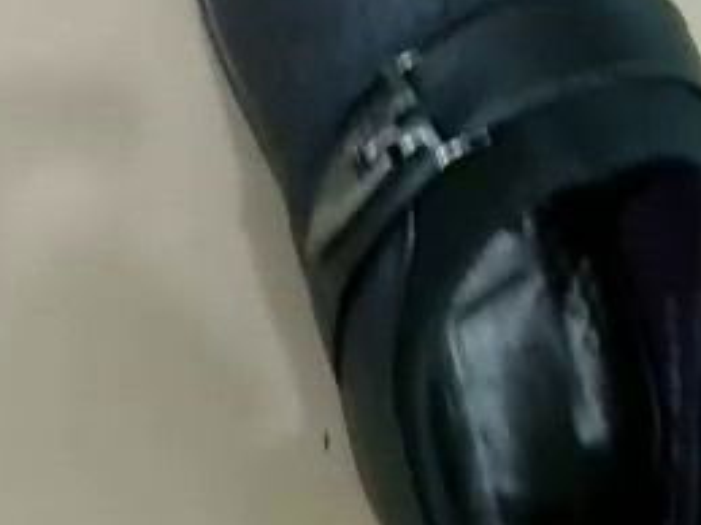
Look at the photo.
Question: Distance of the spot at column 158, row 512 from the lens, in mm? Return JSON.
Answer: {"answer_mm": 246}

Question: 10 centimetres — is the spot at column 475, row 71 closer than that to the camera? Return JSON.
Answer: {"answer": false}

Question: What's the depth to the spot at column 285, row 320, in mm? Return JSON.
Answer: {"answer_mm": 248}

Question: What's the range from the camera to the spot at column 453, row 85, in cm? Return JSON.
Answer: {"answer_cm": 17.2}

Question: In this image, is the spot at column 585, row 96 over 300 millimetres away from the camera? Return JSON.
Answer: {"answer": false}

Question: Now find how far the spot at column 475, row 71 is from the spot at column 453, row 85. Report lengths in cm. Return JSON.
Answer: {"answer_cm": 0.5}

